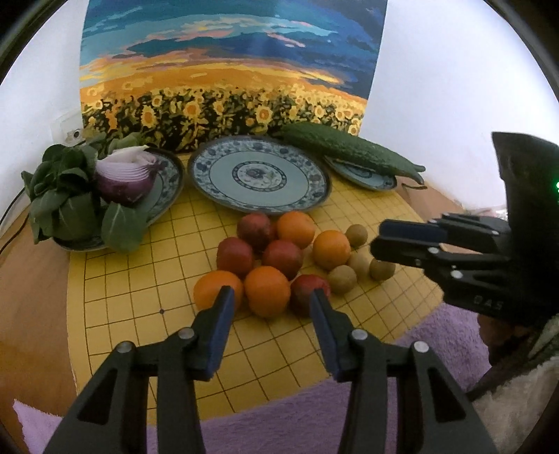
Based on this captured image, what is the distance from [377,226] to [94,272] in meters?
0.311

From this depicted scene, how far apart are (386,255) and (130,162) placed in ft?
0.769

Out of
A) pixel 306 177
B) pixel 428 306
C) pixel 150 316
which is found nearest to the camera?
pixel 150 316

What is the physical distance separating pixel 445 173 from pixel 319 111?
34.8 cm

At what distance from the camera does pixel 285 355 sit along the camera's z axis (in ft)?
0.440

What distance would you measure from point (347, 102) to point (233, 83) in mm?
218

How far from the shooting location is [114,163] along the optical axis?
150mm

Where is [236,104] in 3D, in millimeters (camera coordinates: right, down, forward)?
(-49, -196, 267)

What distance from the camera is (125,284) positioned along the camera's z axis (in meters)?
0.143

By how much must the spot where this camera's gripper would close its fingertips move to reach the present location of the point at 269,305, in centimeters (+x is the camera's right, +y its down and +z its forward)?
(0.0, 0.8, 0.1)

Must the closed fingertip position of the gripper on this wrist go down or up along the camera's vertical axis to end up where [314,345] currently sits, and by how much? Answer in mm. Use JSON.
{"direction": "down", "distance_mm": 45}

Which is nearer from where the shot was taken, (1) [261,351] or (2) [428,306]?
(1) [261,351]

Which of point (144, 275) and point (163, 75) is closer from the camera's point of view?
point (144, 275)

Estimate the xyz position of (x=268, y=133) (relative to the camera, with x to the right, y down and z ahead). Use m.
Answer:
(-0.003, -0.172, 0.321)

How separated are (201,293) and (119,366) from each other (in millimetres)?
77

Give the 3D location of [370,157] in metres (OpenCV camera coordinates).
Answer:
(0.158, -0.127, 0.293)

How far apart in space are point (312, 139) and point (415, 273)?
22.6 cm

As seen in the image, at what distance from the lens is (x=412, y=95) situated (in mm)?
298

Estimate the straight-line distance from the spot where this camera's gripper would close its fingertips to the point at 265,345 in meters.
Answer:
0.041

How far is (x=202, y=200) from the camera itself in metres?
0.219

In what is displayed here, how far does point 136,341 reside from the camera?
11.7 cm

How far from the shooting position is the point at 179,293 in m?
0.150

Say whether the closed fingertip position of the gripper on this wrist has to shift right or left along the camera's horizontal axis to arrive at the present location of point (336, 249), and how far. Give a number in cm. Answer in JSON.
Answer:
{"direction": "right", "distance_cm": 5.5}

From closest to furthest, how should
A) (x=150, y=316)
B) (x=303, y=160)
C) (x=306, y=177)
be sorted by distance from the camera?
1. (x=150, y=316)
2. (x=306, y=177)
3. (x=303, y=160)

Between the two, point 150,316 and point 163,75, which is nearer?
point 150,316

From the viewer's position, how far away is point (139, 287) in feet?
0.474

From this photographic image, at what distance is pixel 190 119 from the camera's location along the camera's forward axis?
0.256m
